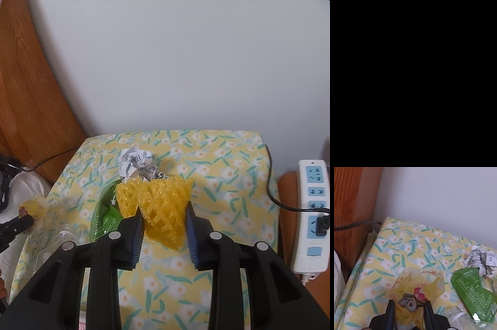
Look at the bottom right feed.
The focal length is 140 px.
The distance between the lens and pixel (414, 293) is 107 millimeters.
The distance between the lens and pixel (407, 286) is 115 millimeters.
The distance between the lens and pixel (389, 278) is 196 millimeters.
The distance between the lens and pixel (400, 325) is 103 millimeters.
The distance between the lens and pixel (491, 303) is 189 millimeters.
